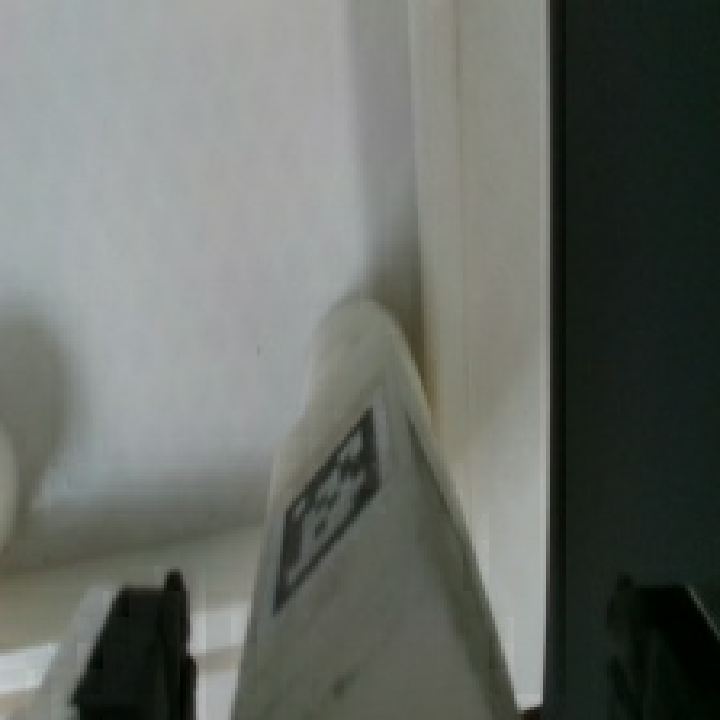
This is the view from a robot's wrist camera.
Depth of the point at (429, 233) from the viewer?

117 mm.

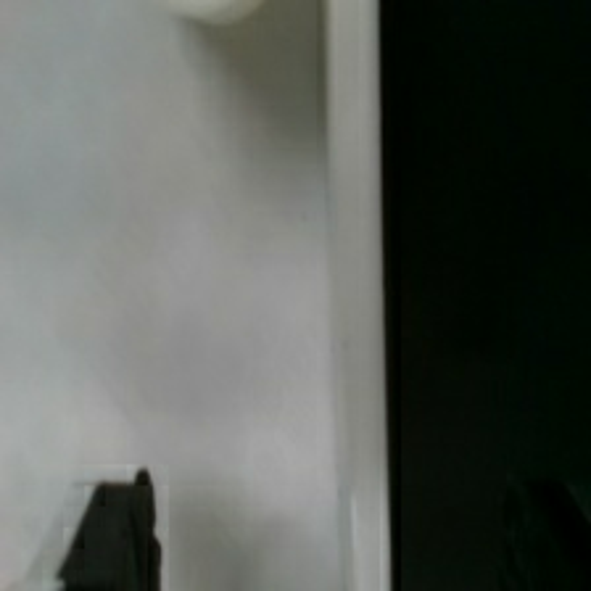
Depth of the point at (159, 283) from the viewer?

93 mm.

